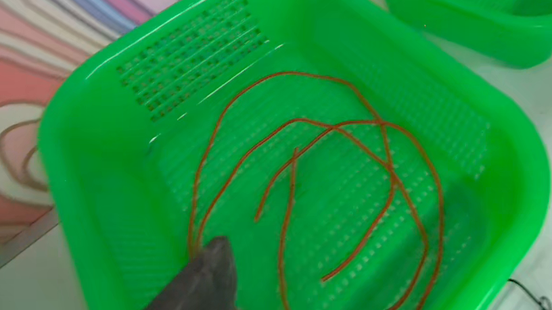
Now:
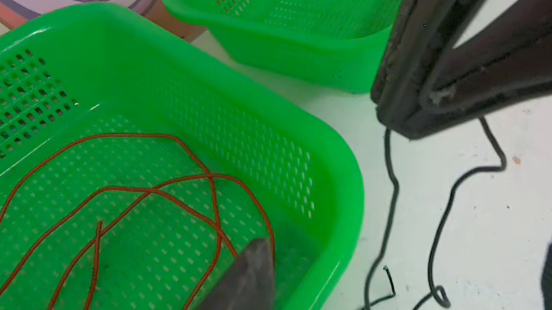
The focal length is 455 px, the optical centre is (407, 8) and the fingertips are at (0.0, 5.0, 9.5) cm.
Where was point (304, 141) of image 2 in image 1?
[487, 112]
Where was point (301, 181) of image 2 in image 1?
[474, 145]
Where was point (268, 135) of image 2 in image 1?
[446, 98]
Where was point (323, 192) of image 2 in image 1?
[504, 163]
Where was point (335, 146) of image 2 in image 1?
[522, 125]
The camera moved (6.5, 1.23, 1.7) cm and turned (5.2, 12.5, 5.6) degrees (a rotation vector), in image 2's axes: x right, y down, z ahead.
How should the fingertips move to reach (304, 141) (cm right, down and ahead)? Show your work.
In image 1: (487, 112)
Lens distortion: small
Corrected for the turn = (487, 112) rotated by (-5.2, -12.5, -5.6) degrees = (400, 151)
Shift in x = 400 - 304 = 96 px
Pixels from centre = 400 - 407 = -7 px
Depth = (focal length * move right - pixels from centre * move ahead) / shift = (455 * 6.5 - (-7) * 1.7) / 96 = (2957.5 - (-11.9)) / 96 = 2969.4 / 96 = 30.9 cm
Right of the camera ≈ -7.0 cm
Down from the camera ≈ 8.5 cm
From the fingertips = (right, down, depth) - fingertips = (-7.0, 8.5, 30.9) - (0.0, 5.0, 9.5) = (-7.0, 3.5, 21.4) cm
Would the fingertips close on that exact spot? no
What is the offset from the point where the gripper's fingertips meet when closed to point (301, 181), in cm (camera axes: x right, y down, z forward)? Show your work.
In image 1: (474, 145)
Lens distortion: small
Corrected for the turn = (474, 145) rotated by (-5.2, -12.5, -5.6) degrees = (390, 187)
Shift in x = 390 - 301 = 89 px
Pixels from centre = 390 - 407 = -17 px
Depth = (focal length * move right - pixels from centre * move ahead) / shift = (455 * 6.5 - (-17) * 1.7) / 89 = (2957.5 - (-28.9)) / 89 = 2986.4 / 89 = 33.6 cm
Right of the camera ≈ -7.8 cm
Down from the camera ≈ 12.0 cm
From the fingertips = (right, down, depth) - fingertips = (-7.8, 12.0, 33.6) - (0.0, 5.0, 9.5) = (-7.8, 7.0, 24.1) cm
Would the fingertips close on that exact spot? no
